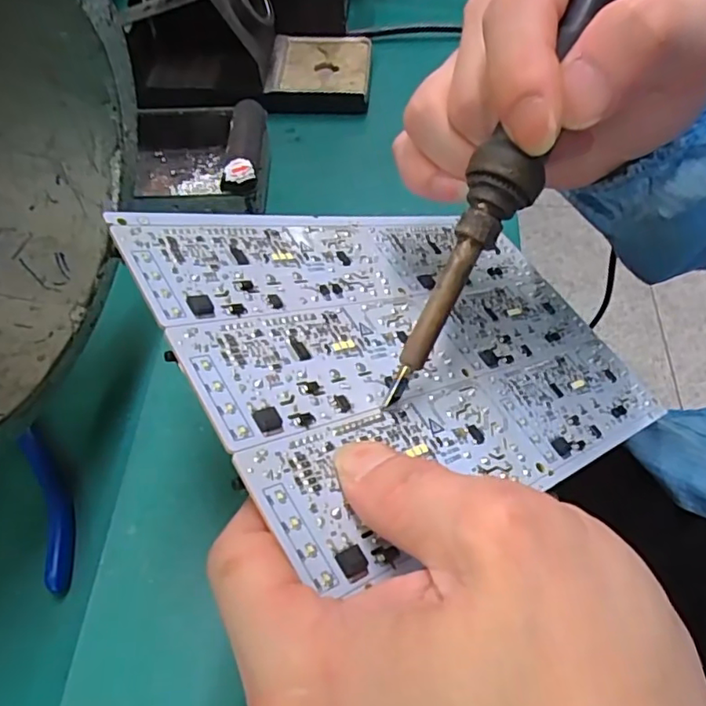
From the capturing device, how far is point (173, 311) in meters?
0.16

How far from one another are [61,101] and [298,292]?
125 mm

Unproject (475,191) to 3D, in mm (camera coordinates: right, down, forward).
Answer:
(36, -48, 169)

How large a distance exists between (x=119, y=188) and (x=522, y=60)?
0.592ft

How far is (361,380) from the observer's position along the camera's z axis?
183mm

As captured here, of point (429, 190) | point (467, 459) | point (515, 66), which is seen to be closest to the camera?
point (515, 66)

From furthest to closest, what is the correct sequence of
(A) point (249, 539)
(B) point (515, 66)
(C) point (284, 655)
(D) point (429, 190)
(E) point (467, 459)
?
(D) point (429, 190)
(E) point (467, 459)
(B) point (515, 66)
(A) point (249, 539)
(C) point (284, 655)

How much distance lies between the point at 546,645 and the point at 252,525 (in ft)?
0.23

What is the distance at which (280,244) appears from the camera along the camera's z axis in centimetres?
21.1

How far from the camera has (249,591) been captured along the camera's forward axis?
0.12 meters

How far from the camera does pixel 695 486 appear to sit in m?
0.36

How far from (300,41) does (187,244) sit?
29.3cm

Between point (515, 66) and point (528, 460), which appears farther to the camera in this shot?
point (528, 460)

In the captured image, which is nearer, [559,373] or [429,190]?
[429,190]

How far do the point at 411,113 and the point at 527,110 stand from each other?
50 millimetres

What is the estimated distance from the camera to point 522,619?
0.320ft

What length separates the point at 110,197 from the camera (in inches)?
10.03

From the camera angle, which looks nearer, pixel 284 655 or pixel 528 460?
pixel 284 655

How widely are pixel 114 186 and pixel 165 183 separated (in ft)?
0.34

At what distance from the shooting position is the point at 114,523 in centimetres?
23.2

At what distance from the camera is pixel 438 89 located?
19.3cm

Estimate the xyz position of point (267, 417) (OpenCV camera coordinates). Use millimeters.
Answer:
(-23, 17, 152)

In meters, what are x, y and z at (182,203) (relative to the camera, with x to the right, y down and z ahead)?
(-0.093, -0.081, 0.311)
